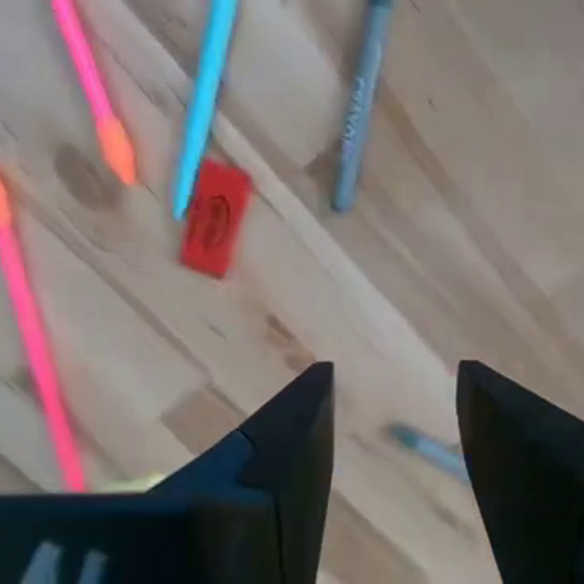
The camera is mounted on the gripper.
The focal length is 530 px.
If the red eraser rolls and bumps the grey crayon, does the grey crayon get pushed left or right as the camera sees it? Answer: right
Looking from the camera, where would a wedge on the grey crayon stop it from drifting sideways into the red eraser, left or right? Answer: left
